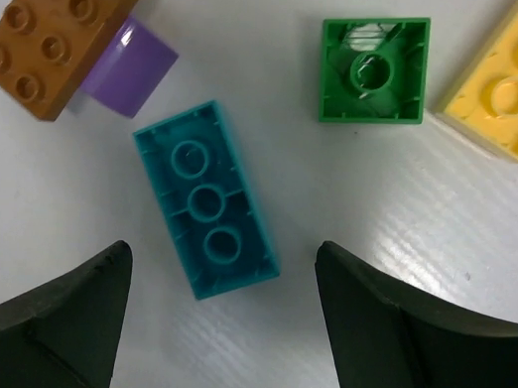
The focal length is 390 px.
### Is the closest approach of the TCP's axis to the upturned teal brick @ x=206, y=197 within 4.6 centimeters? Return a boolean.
true

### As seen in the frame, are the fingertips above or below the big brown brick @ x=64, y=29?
below

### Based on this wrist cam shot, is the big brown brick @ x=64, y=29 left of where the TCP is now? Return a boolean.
true

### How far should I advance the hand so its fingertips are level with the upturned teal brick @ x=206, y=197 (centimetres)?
0.9 centimeters

